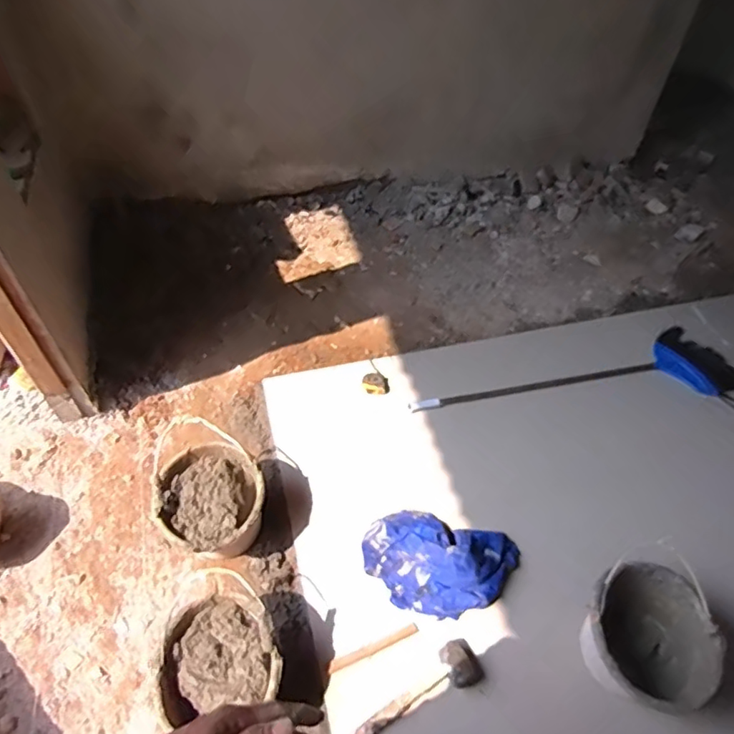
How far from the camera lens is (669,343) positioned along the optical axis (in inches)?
74.49

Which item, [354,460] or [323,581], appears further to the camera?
[354,460]

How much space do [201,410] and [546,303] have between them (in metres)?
1.307

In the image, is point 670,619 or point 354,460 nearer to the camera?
point 670,619

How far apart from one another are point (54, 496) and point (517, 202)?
83.45 inches

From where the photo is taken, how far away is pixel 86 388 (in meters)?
1.609

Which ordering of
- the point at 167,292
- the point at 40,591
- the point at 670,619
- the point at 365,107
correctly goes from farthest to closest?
the point at 365,107
the point at 167,292
the point at 40,591
the point at 670,619

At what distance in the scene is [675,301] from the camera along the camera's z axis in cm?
217.7

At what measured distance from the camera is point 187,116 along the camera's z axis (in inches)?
83.37

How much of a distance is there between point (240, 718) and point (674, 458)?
5.056ft

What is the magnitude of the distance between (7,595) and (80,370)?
62.3 centimetres

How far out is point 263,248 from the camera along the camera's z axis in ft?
7.243

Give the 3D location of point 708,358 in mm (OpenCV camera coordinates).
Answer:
(1150, -28, 1871)

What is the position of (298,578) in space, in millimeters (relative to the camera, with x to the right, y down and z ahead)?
(-172, 533, 1362)

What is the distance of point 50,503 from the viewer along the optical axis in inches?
58.24

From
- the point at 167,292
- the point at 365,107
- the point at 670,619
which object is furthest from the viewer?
the point at 365,107

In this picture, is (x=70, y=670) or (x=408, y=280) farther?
(x=408, y=280)

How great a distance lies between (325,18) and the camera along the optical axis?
201.1cm

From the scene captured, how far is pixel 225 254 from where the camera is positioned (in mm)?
2158

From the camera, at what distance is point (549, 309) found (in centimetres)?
206.0

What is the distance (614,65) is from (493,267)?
0.984 metres

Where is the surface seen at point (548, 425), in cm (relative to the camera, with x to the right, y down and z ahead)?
(55.4, 18.0, 168.2)

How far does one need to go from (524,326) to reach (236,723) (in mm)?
1765
